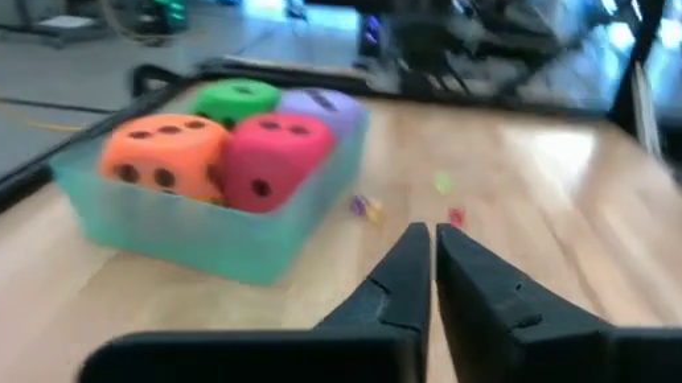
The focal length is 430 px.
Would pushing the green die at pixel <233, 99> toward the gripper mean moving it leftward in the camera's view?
no

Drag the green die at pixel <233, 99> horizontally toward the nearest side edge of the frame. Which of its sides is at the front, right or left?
left

